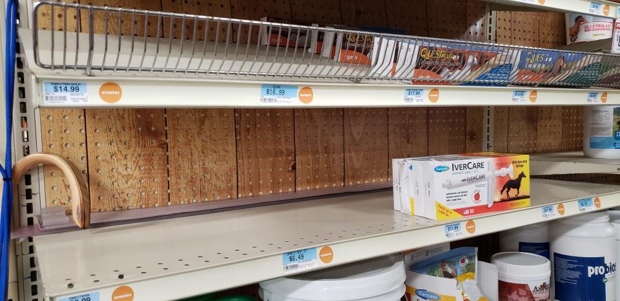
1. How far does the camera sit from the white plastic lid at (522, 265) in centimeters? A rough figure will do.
From the viewpoint of this photo, the white plastic lid at (522, 265) is 120 cm away.
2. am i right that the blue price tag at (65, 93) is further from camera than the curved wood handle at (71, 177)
nope
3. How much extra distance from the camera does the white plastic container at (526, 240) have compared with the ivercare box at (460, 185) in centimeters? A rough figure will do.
Relative to the ivercare box at (460, 185), the white plastic container at (526, 240) is further back by 31 cm.
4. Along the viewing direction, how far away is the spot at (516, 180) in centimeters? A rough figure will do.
Measured from the camera, the spot at (516, 180) is 108 cm away.
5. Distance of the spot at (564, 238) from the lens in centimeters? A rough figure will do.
Relative to the camera, the spot at (564, 238) sits at a depth of 125 cm.
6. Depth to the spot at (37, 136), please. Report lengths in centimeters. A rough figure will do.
From the viewpoint of this photo, the spot at (37, 136) is 99 cm away.
